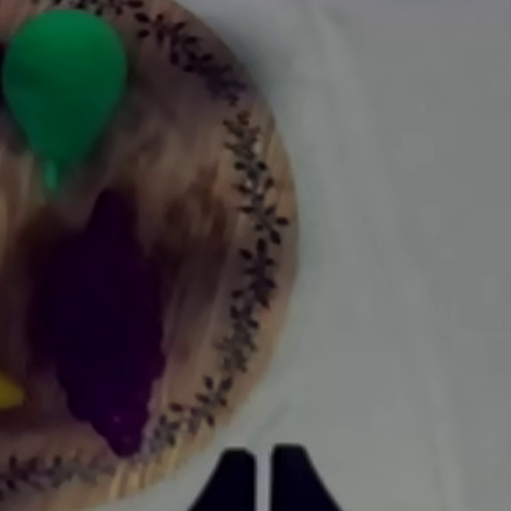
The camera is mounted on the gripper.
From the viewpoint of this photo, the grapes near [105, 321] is 0.313 m away.
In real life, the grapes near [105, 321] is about 0.118 m long.
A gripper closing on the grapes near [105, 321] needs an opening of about 0.061 m.
